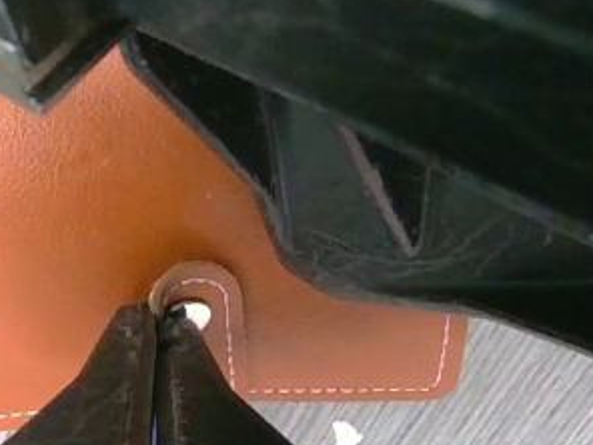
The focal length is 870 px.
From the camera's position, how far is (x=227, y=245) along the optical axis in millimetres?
150

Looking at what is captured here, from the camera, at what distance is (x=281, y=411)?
193 millimetres

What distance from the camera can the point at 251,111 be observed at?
0.344 ft

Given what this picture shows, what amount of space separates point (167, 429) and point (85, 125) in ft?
0.201

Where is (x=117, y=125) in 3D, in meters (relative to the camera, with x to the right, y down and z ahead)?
(-0.029, -0.016, 0.139)

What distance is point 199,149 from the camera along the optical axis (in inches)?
5.62

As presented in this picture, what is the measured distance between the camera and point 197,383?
105mm

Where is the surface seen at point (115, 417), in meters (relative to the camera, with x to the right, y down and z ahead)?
(-0.020, 0.021, 0.092)

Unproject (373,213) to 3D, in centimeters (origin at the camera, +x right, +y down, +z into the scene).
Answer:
(0.9, -0.1, 11.1)

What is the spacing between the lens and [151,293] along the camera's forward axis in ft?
0.478

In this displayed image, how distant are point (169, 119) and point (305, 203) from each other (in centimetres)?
3.5

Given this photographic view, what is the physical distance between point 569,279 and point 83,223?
3.13 inches

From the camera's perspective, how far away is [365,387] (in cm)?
16.4

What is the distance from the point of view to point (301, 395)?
16.3 centimetres

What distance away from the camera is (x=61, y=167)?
0.457 ft
